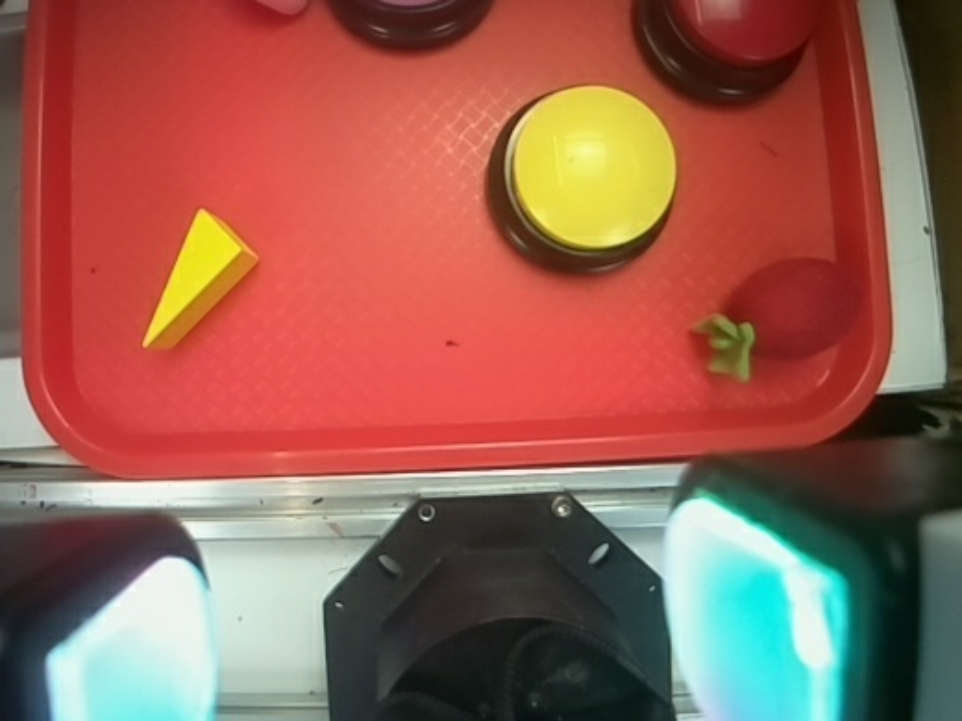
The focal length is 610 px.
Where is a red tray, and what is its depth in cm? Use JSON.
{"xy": [367, 416], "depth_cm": 29.1}
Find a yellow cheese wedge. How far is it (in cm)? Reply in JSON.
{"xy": [197, 278], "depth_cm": 27.0}
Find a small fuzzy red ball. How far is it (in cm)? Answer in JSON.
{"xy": [794, 304], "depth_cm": 25.8}
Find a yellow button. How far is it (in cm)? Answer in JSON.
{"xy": [587, 172], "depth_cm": 26.6}
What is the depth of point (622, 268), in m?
0.30
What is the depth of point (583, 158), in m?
0.27
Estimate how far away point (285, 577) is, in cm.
28.3
